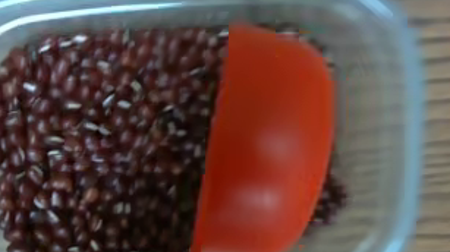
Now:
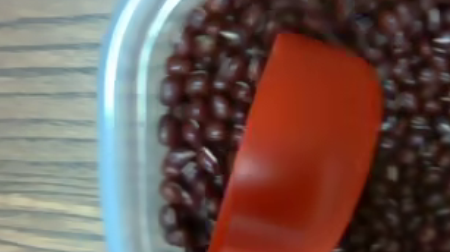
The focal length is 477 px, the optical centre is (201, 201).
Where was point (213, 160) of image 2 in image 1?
[36, 177]
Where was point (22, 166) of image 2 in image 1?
out of view
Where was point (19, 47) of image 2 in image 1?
out of view
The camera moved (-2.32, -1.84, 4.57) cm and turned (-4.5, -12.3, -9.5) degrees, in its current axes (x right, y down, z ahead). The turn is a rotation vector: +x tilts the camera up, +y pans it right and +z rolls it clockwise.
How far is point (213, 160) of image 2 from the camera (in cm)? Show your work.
Same point in image 1: (36, 177)
Lens distortion: small
Without the rotation = (36, 177) rotated by (4.5, 12.3, 9.5) degrees = (152, 124)
Parallax in x = 152 − 213 = -61 px
Pixels from centre = 152 − 201 = -49 px
Depth = (focal length × move right − pixels from centre × move ahead) ÷ parallax = (477 × (-2.32) − (-49) × 4.57) ÷ (-61) = (-1106.64 − (-223.93)) ÷ (-61) = -882.71 ÷ (-61) = 14.5 cm
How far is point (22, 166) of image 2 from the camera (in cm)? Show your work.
Same point in image 1: out of view, so can't triangulate
Depth ≈ 19.6 cm
